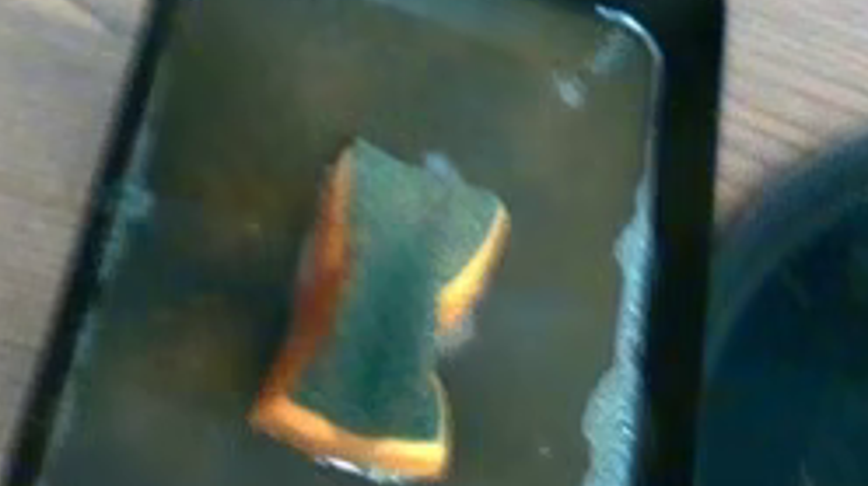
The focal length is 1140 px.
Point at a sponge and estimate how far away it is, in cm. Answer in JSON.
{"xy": [411, 232], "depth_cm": 33.7}
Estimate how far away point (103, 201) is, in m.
0.332
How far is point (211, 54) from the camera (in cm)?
37.4
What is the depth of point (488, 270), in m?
0.372
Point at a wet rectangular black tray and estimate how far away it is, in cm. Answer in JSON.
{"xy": [411, 8], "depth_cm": 39.8}
